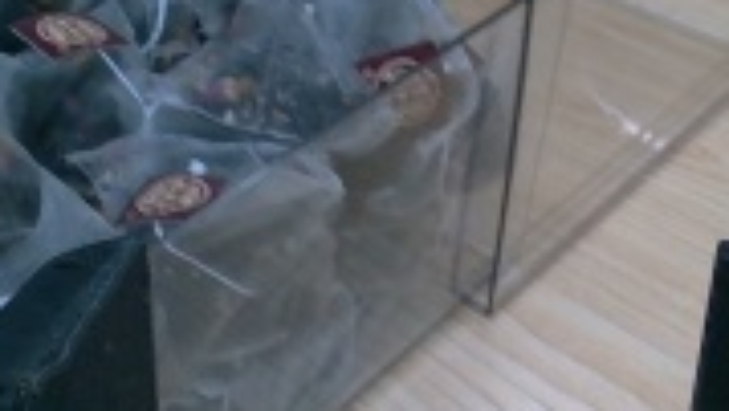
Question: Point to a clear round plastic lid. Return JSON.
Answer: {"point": null}

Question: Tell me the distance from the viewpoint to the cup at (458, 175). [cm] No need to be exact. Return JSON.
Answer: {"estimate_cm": null}

